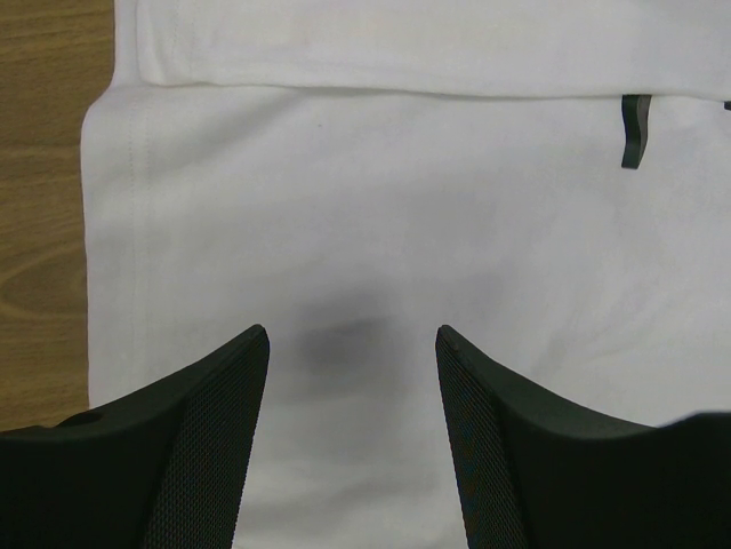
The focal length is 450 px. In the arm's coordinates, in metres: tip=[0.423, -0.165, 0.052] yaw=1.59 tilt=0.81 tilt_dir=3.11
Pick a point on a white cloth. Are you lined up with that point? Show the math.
White cloth: pixel (348, 217)
Spot straight below the gripper: (348, 320)
Offset right in the picture ≈ 0.000 m
Offset up in the picture ≈ 0.041 m
Picture right, in the arm's axes = (cos(yaw), sin(yaw)) = (cos(1.59), sin(1.59)) = (-0.019, 1.000)
Picture up, in the arm's axes = (-sin(yaw), cos(yaw)) = (-1.000, -0.019)
Move = offset right * picture right + offset up * picture up = 0.000 * (-0.019, 1.000) + 0.041 * (-1.000, -0.019) = (-0.041, -0.001) m
Goal = tip + move = (0.423, -0.165) + (-0.041, -0.001) = (0.382, -0.166) m
Length of the move = sqrt((-0.041)^2 + (-0.001)^2) = 0.041 m
Lined up (within 0.02 m)? 0.041 >= 0.02, so no
